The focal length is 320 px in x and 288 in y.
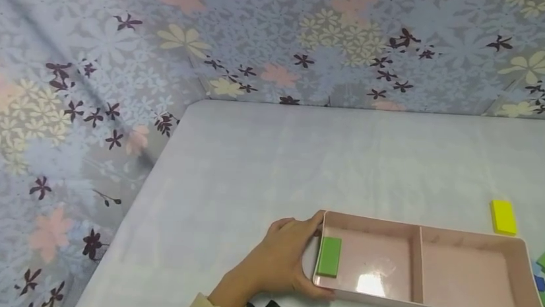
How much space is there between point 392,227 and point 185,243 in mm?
341

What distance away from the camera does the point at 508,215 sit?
515 millimetres

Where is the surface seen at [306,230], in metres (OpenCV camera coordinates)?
(0.051, 0.126, 0.489)

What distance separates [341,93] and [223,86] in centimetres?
27.0

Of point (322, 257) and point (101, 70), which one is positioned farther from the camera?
point (101, 70)

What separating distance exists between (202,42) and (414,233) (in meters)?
0.54

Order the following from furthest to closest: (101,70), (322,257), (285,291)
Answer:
(101,70), (322,257), (285,291)

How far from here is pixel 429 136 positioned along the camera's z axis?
0.65 metres

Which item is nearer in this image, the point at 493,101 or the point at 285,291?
the point at 285,291

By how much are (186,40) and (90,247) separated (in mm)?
439

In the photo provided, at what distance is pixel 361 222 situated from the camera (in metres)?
0.53

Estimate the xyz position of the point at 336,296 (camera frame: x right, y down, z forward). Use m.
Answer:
(0.089, 0.214, 0.455)

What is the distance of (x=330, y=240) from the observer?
0.53 meters

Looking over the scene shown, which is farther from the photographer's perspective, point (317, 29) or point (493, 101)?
point (493, 101)

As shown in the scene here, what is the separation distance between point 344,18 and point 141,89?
0.44 meters

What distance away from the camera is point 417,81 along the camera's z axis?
574mm

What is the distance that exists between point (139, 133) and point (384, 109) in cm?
53.8

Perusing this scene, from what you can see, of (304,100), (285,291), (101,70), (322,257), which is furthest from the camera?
(304,100)

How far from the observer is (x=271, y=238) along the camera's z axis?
497mm

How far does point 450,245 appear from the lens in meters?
0.49

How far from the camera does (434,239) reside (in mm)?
494

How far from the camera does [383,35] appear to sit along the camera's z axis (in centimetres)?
47.9

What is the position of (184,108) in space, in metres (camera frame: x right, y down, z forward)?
(-0.209, -0.121, 0.785)
